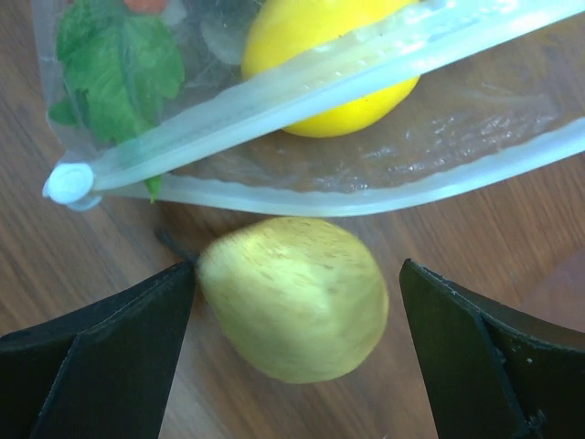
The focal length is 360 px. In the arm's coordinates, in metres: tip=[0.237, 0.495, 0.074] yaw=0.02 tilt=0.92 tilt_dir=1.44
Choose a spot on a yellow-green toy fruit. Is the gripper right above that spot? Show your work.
Yellow-green toy fruit: pixel (293, 297)
Going straight down, the gripper lands at: (296, 268)
Offset right in the image: about -0.004 m
Offset up in the image: about -0.010 m
Image right, in the arm's axes = (cos(yaw), sin(yaw)) = (cos(0.02), sin(0.02)) = (1.000, 0.020)
Image up, in the arm's axes = (-sin(yaw), cos(yaw)) = (-0.020, 1.000)
Move = offset right * image right + offset up * image up = -0.004 * (1.000, 0.020) + (-0.010) * (-0.020, 1.000) = (-0.004, -0.010) m
Goal = tip + move = (0.237, 0.495) + (-0.004, -0.010) = (0.233, 0.485) m
Distance to move = sqrt((-0.004)^2 + (-0.010)^2) = 0.011 m
Lined up (within 0.02 m)? 0.011 < 0.02, so yes
